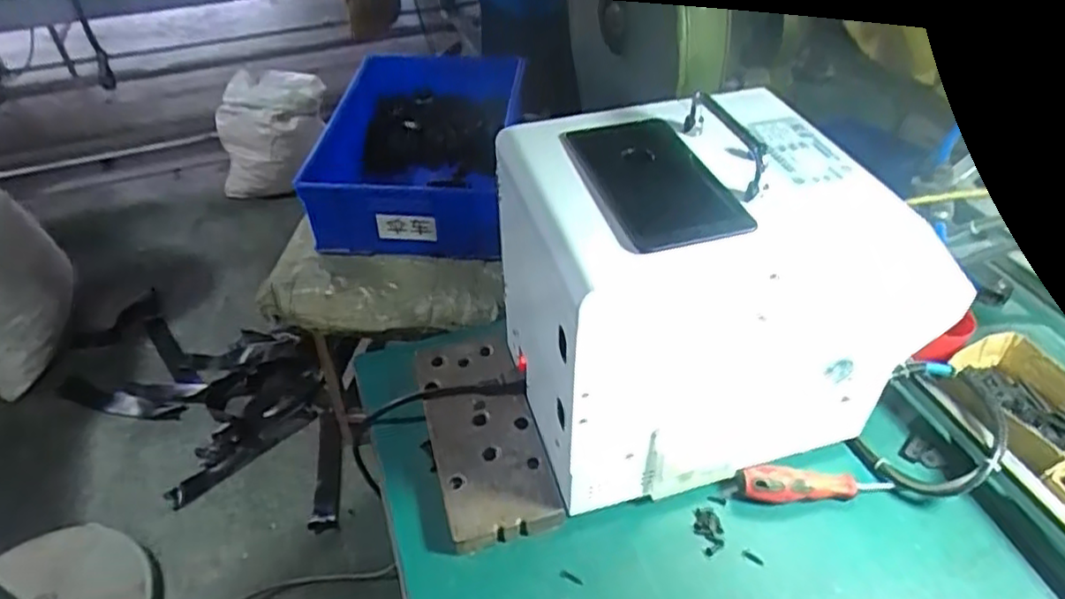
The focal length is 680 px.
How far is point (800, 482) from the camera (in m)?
0.603
